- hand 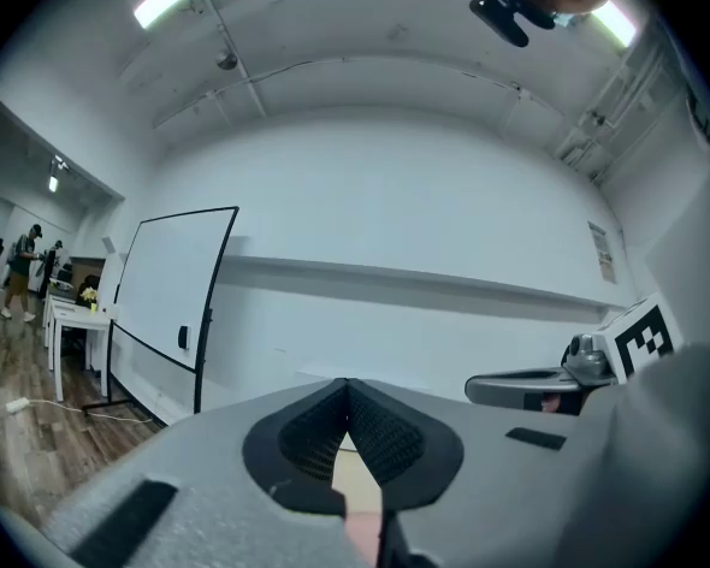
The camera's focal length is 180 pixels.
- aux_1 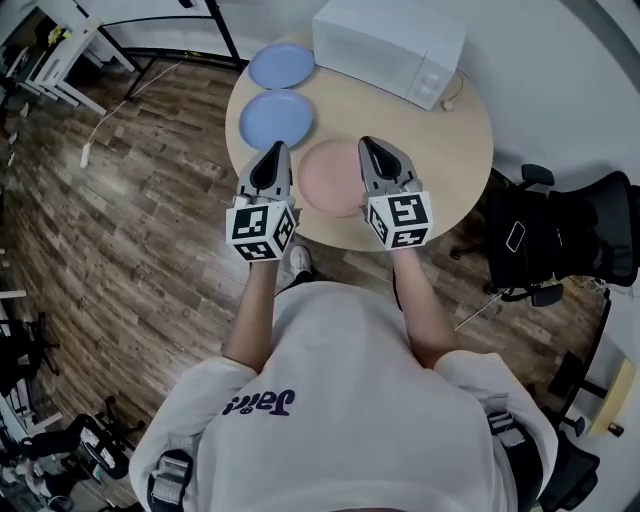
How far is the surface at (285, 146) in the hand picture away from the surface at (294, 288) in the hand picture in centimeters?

113.6 centimetres

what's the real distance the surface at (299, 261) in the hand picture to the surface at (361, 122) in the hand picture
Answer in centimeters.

129.8 centimetres

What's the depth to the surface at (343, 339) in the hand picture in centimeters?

94.9 centimetres

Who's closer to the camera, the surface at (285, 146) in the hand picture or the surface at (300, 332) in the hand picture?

The surface at (300, 332) in the hand picture

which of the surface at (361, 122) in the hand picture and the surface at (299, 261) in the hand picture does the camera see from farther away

The surface at (361, 122) in the hand picture

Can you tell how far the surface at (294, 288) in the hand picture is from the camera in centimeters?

103.4 centimetres

